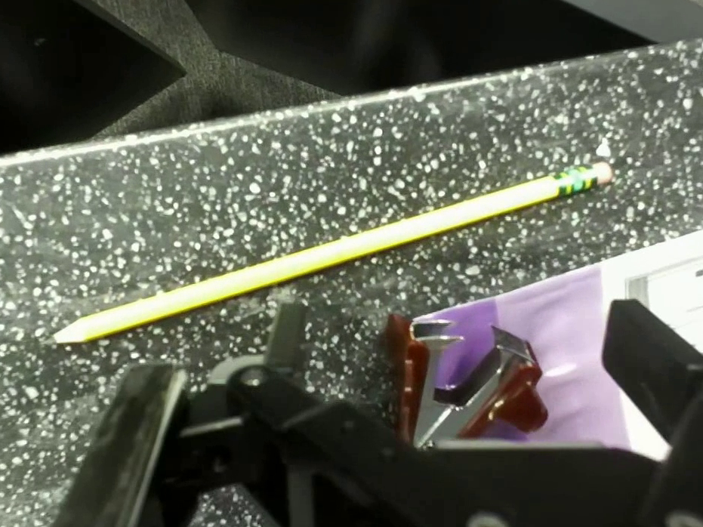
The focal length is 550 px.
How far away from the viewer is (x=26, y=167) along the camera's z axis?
6.59 inches

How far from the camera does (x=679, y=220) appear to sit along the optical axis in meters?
0.20

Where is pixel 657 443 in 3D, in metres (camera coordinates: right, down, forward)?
(0.123, 0.073, 0.221)

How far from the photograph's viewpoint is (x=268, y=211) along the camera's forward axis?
0.591ft

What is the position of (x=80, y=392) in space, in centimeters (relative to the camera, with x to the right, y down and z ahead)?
(-8.8, 4.2, 18.3)

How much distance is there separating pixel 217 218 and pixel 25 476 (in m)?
0.11

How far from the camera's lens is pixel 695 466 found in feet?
0.26

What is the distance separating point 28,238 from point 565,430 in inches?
7.89

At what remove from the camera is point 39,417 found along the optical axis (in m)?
0.18

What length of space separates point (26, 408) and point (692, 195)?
24.0cm

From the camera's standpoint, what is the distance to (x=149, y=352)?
18.4cm

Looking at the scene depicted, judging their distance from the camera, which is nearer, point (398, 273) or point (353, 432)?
point (353, 432)

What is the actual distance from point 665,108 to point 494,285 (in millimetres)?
84

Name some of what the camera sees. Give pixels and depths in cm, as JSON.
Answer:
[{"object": "yellow pencil", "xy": [329, 252], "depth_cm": 18.0}]

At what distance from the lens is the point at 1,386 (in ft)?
0.58

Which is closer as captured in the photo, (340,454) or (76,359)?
(340,454)

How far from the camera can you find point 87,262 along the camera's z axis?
6.90 inches

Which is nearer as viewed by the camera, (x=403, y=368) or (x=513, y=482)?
(x=513, y=482)
